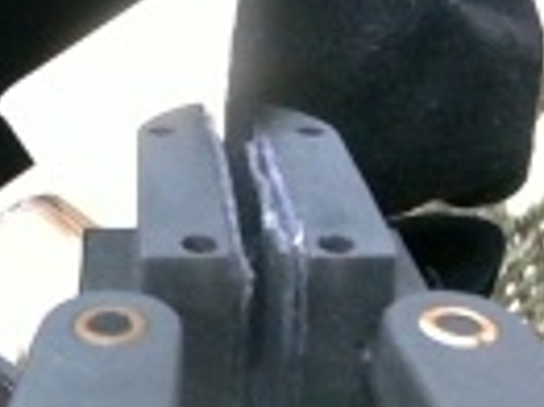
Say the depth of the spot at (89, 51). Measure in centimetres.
63.9 cm.
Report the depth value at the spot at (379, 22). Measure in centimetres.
11.6 cm.
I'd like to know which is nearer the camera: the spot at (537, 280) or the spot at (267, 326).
The spot at (267, 326).
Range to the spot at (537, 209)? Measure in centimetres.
35.5 cm.
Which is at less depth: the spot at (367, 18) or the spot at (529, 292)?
The spot at (367, 18).
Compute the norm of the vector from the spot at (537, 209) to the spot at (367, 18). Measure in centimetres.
25.5 cm.
